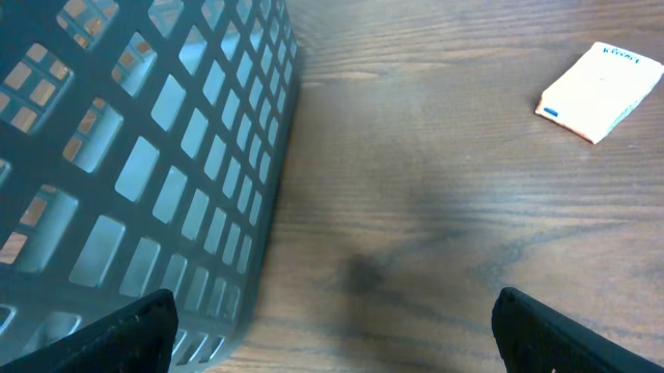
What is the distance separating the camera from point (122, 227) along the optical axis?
0.430 feet

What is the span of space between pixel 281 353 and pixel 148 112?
18.7cm

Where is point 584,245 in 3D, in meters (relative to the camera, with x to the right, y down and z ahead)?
(0.172, 0.040, 0.229)

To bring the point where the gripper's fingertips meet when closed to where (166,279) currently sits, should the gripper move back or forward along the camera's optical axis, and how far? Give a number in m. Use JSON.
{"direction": "forward", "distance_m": 0.061}

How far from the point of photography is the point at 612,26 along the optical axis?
0.313 meters

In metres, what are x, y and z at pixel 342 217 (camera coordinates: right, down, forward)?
(0.007, 0.025, 0.282)

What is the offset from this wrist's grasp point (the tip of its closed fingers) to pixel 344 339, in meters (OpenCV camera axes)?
(0.008, 0.073, 0.141)

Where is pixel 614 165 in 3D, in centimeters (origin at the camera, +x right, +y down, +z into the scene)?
(21.1, -1.7, 25.0)

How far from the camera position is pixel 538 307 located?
79 mm

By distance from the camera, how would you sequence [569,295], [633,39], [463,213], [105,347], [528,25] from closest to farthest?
[105,347] < [569,295] < [463,213] < [633,39] < [528,25]

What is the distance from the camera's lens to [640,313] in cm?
20.4

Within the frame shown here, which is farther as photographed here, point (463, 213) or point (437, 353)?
point (463, 213)

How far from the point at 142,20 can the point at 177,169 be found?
0.063 metres

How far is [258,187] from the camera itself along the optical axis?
9.83 inches

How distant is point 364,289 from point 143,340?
0.186 metres

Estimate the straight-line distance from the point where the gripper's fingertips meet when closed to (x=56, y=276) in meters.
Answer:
0.083

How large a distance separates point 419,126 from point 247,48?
0.165m

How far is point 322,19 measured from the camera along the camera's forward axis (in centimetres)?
42.5

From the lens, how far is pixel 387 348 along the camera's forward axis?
22.7 cm

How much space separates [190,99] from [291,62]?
0.565 ft

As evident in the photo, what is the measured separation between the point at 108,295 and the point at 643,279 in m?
0.293

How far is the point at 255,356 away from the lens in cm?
24.4

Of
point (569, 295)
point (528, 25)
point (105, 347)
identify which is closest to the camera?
point (105, 347)

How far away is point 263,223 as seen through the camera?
0.867ft

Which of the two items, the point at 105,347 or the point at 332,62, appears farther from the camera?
the point at 332,62

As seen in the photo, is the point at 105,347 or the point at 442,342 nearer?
the point at 105,347

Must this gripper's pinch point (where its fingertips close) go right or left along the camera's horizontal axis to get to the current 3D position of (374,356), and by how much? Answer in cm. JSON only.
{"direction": "right", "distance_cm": 2.8}
